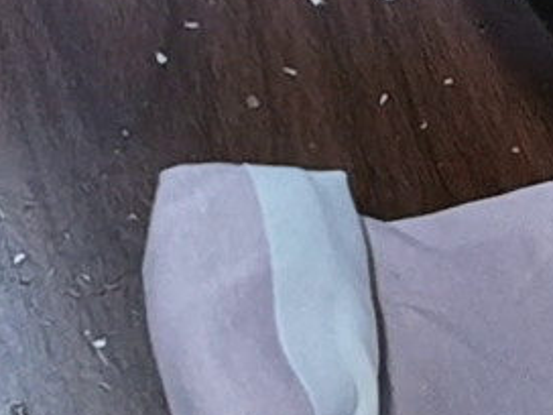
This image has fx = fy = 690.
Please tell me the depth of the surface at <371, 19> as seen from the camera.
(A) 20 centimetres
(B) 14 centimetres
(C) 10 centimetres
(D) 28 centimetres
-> B
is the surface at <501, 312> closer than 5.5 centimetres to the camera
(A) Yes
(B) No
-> B
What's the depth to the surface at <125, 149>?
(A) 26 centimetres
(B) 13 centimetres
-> B
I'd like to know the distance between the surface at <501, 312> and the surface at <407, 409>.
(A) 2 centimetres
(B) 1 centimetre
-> A
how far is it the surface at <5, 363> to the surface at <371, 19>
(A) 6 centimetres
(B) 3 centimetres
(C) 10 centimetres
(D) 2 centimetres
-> C
